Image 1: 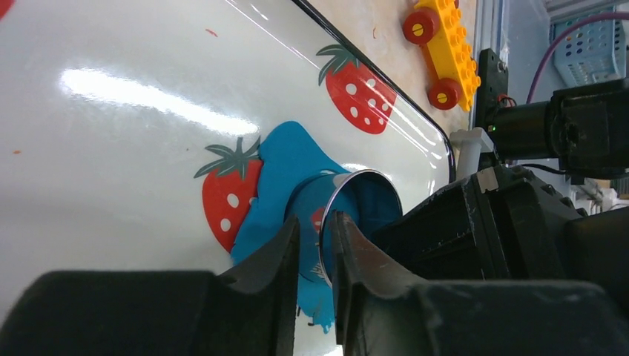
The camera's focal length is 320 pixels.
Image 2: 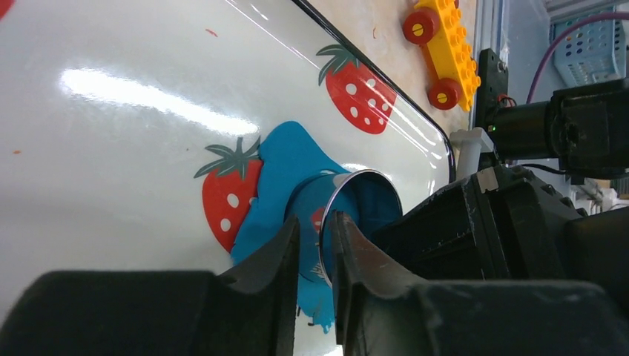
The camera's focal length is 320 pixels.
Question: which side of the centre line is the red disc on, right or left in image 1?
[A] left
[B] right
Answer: B

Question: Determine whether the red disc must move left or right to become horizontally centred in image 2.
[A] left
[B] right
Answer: A

